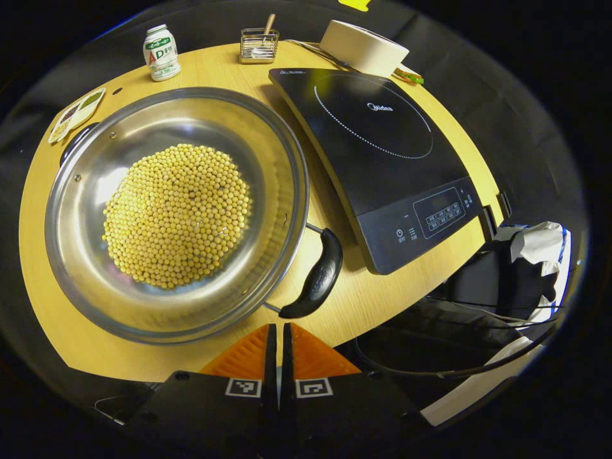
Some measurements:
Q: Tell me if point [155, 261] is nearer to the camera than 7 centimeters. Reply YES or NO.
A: NO
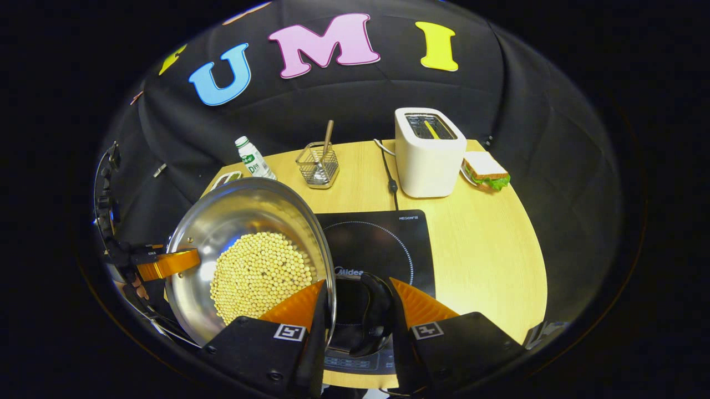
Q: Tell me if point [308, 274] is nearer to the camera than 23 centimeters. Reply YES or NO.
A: YES
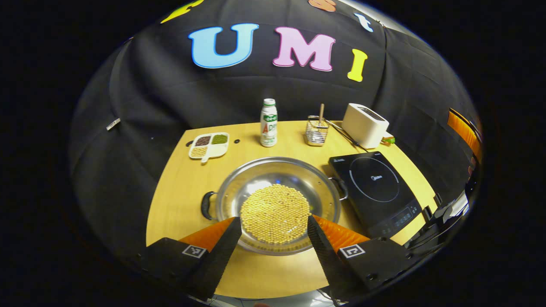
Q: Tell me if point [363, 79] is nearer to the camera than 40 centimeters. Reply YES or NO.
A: NO
